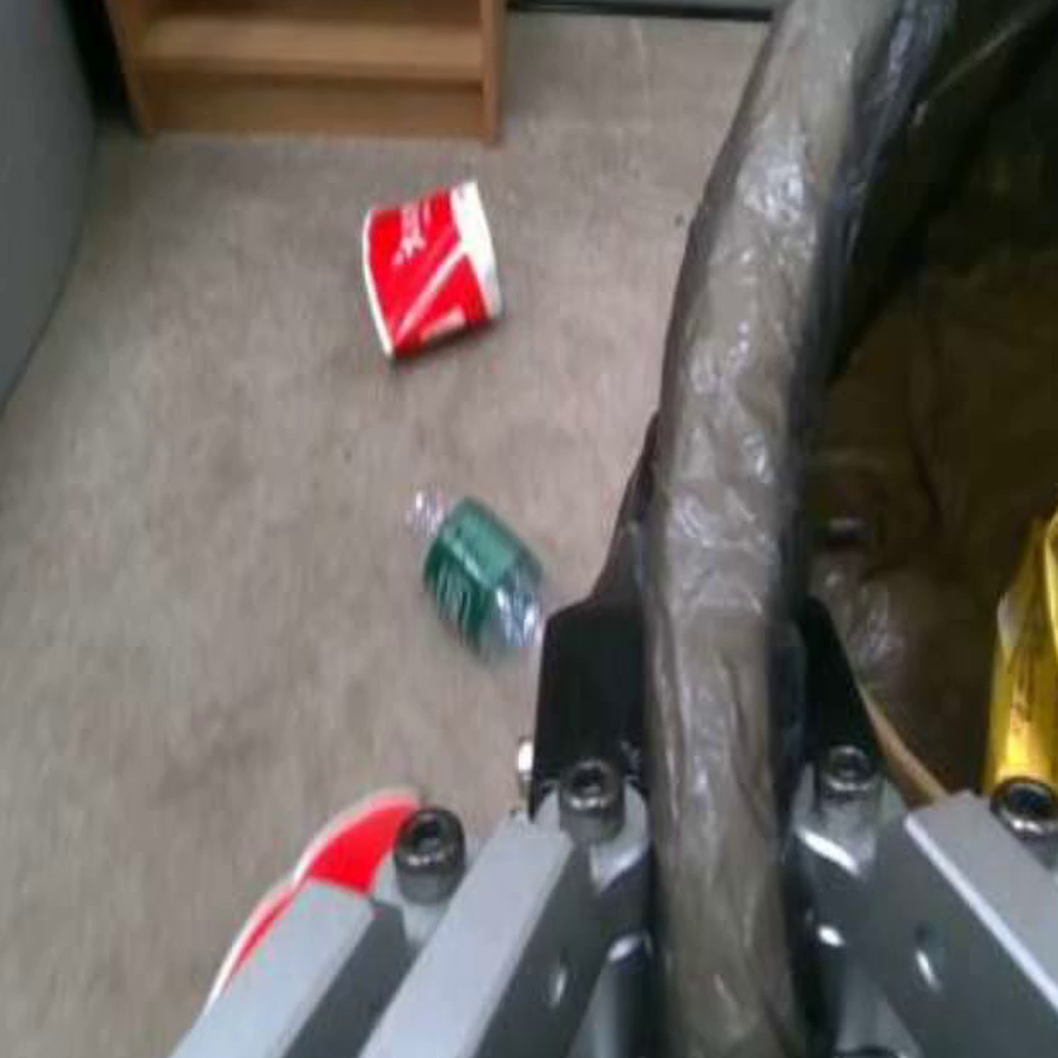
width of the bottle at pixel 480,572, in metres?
0.069
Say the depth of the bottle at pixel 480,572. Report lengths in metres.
0.540
